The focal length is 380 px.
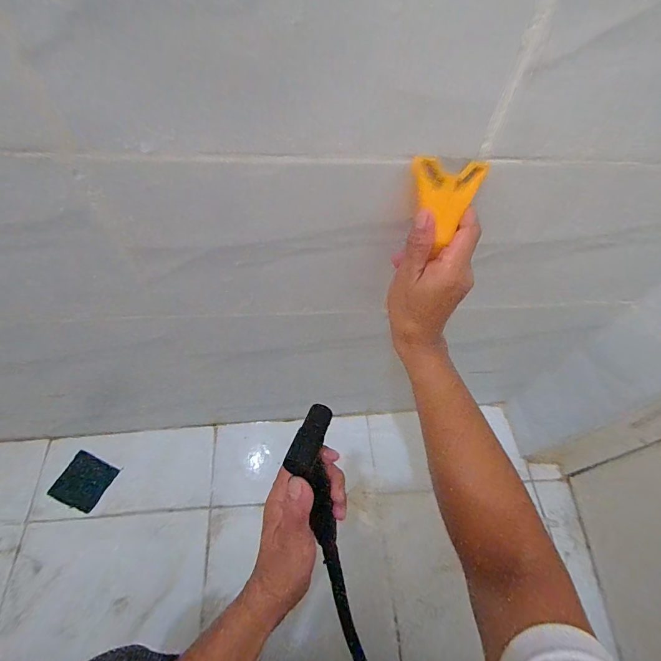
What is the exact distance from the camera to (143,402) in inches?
27.48

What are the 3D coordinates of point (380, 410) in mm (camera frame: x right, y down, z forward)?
(98, 155, 746)

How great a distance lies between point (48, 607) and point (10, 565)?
0.09 m

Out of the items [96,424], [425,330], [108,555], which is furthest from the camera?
[96,424]

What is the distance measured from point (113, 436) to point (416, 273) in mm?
665

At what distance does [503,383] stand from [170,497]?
0.64 meters

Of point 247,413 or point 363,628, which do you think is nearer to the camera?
point 363,628

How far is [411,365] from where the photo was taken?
329mm

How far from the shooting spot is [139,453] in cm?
70.1

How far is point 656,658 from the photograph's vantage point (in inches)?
20.63

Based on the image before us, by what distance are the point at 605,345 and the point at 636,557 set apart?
1.036ft

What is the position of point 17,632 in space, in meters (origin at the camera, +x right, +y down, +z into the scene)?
(-0.469, 0.452, 0.571)

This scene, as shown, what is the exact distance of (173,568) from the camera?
624 mm

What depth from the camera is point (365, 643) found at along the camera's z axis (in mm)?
592

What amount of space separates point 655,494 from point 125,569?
81.0cm

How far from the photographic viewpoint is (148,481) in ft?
2.28

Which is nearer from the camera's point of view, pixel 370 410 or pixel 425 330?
pixel 425 330

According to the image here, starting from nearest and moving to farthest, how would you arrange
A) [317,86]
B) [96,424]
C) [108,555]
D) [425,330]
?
[317,86] → [425,330] → [108,555] → [96,424]

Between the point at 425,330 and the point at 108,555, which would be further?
the point at 108,555

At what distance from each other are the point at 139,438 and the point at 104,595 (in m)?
0.24

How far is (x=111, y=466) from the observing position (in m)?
0.69

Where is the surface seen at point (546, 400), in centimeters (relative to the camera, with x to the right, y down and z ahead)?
(37.6, 12.1, 66.4)

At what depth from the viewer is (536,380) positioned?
0.66 meters
